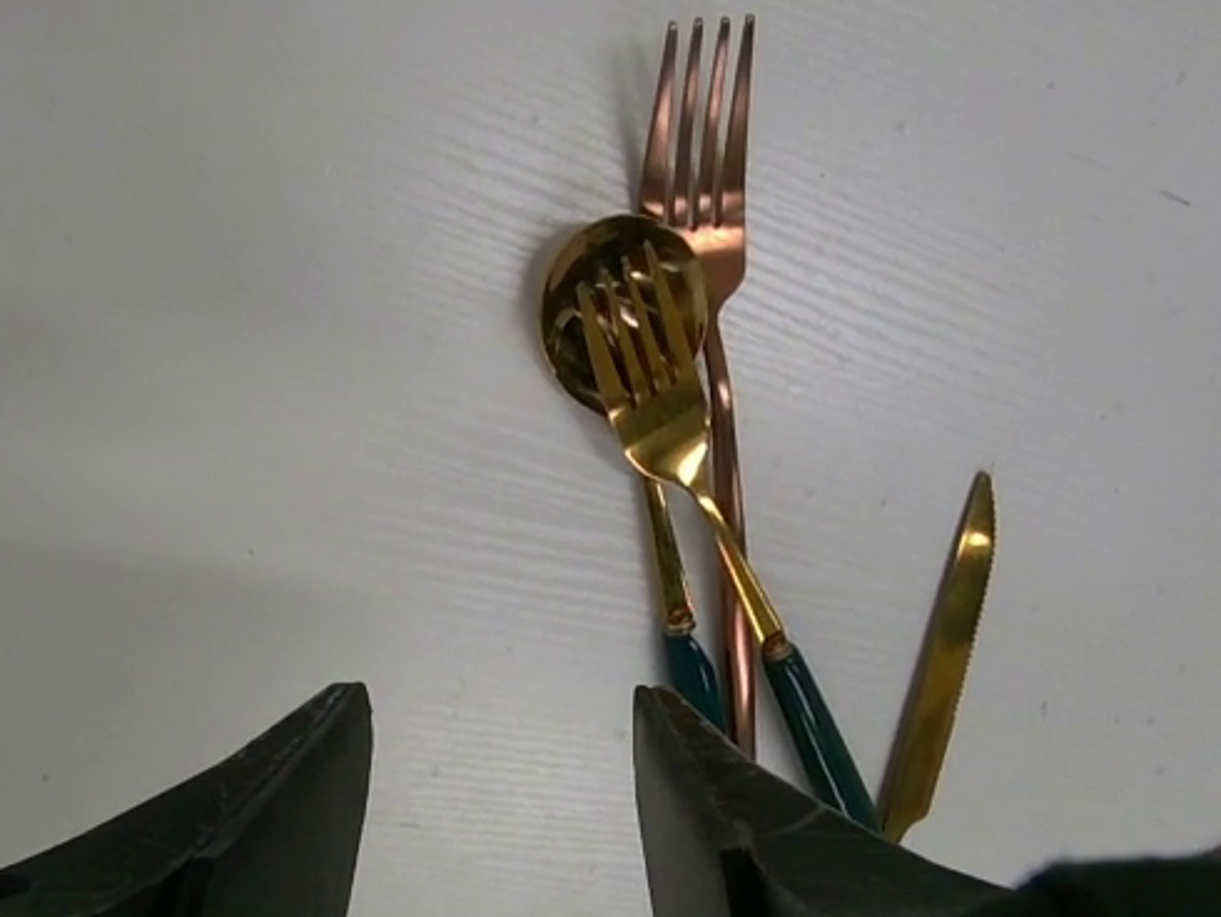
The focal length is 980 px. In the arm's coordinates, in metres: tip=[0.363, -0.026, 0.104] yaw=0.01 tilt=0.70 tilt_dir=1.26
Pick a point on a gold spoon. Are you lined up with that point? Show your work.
Gold spoon: pixel (606, 290)
Spot straight below the gripper: (411, 580)
Gap right in the image: about 0.043 m
Gap up in the image: about 0.067 m
Image right, in the arm's axes = (cos(yaw), sin(yaw)) = (cos(0.01), sin(0.01)) = (1.000, 0.010)
Image up, in the arm's axes = (-sin(yaw), cos(yaw)) = (-0.010, 1.000)
Move = gap right * image right + gap up * image up = 0.043 * (1.000, 0.010) + 0.067 * (-0.010, 1.000) = (0.042, 0.067) m
New position = tip + move = (0.363, -0.026) + (0.042, 0.067) = (0.405, 0.041) m
Length of the move = sqrt(0.042^2 + 0.067^2) = 0.079 m
Lined up (within 0.02 m)? 0.079 >= 0.02, so no
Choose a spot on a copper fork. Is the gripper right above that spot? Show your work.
Copper fork: pixel (706, 163)
Spot straight below the gripper: (411, 580)
Gap right in the image: about 0.070 m
Gap up in the image: about 0.095 m
Image right, in the arm's axes = (cos(yaw), sin(yaw)) = (cos(0.01), sin(0.01)) = (1.000, 0.010)
Image up, in the arm's axes = (-sin(yaw), cos(yaw)) = (-0.010, 1.000)
Move = gap right * image right + gap up * image up = 0.070 * (1.000, 0.010) + 0.095 * (-0.010, 1.000) = (0.069, 0.096) m
New position = tip + move = (0.363, -0.026) + (0.069, 0.096) = (0.432, 0.070) m
Length of the move = sqrt(0.069^2 + 0.096^2) = 0.118 m
Lined up (within 0.02 m)? 0.118 >= 0.02, so no
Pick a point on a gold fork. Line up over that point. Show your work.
Gold fork: pixel (664, 399)
Spot straight below the gripper: (411, 580)
Gap right in the image: about 0.058 m
Gap up in the image: about 0.042 m
Image right, in the arm's axes = (cos(yaw), sin(yaw)) = (cos(0.01), sin(0.01)) = (1.000, 0.010)
Image up, in the arm's axes = (-sin(yaw), cos(yaw)) = (-0.010, 1.000)
Move = gap right * image right + gap up * image up = 0.058 * (1.000, 0.010) + 0.042 * (-0.010, 1.000) = (0.058, 0.043) m
New position = tip + move = (0.363, -0.026) + (0.058, 0.043) = (0.421, 0.017) m
Length of the move = sqrt(0.058^2 + 0.043^2) = 0.072 m
Lined up before the move (within 0.02 m)? 0.072 >= 0.02, so no
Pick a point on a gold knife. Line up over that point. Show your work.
Gold knife: pixel (945, 649)
Spot straight below the gripper: (411, 580)
Gap right in the image: about 0.153 m
Gap up in the image: about -0.030 m
Image right, in the arm's axes = (cos(yaw), sin(yaw)) = (cos(0.01), sin(0.01)) = (1.000, 0.010)
Image up, in the arm's axes = (-sin(yaw), cos(yaw)) = (-0.010, 1.000)
Move = gap right * image right + gap up * image up = 0.153 * (1.000, 0.010) + (-0.030) * (-0.010, 1.000) = (0.153, -0.028) m
New position = tip + move = (0.363, -0.026) + (0.153, -0.028) = (0.516, -0.054) m
Length of the move = sqrt(0.153^2 + (-0.028)^2) = 0.156 m
Lined up before the move (within 0.02 m)? 0.156 >= 0.02, so no
